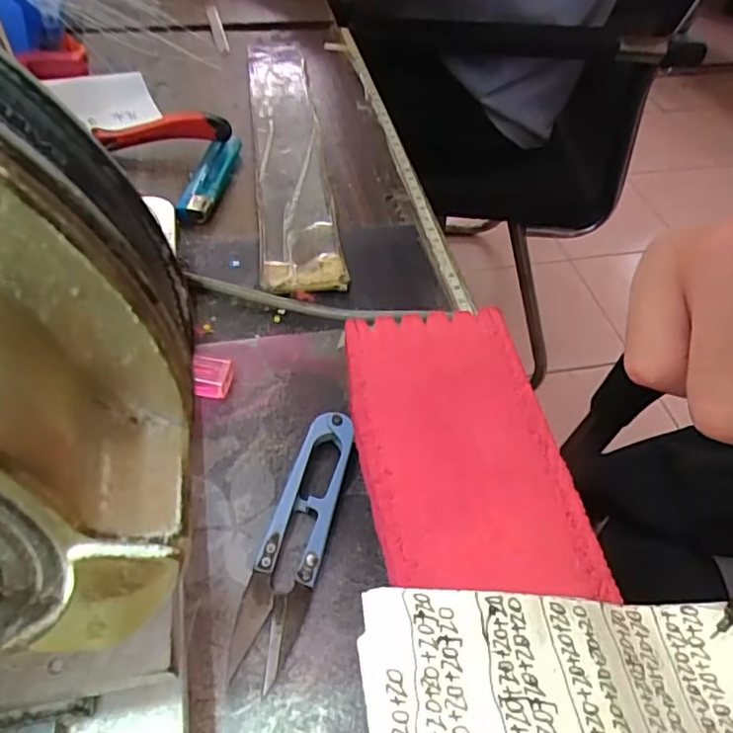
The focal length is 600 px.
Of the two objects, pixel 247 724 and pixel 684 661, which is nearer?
pixel 684 661

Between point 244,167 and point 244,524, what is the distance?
0.237 m

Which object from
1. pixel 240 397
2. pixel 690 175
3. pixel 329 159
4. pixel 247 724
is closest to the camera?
pixel 247 724

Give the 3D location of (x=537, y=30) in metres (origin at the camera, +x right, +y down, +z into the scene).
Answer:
(0.164, -0.321, 0.576)

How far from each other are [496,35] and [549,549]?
0.532m

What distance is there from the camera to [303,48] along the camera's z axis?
1.534ft

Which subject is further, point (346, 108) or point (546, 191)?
point (546, 191)

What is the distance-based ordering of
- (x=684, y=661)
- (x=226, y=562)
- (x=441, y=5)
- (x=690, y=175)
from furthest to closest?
1. (x=690, y=175)
2. (x=441, y=5)
3. (x=226, y=562)
4. (x=684, y=661)

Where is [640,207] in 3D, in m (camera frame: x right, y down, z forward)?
(0.648, -0.375, 1.426)

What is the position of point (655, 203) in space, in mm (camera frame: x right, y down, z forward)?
(693, -390, 1449)

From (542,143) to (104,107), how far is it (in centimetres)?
56.6

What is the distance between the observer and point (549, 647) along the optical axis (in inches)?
4.93

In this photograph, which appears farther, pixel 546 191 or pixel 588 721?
pixel 546 191

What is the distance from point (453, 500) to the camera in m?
0.207

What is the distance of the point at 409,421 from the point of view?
0.222m

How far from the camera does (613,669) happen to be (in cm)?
12.9

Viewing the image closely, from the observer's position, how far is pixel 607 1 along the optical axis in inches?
25.83

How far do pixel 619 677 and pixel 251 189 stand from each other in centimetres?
31.3

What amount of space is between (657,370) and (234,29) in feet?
1.475

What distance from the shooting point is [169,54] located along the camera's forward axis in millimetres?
435

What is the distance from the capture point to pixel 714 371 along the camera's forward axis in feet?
0.492

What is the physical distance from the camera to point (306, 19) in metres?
0.483

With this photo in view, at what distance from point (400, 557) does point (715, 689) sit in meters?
0.090
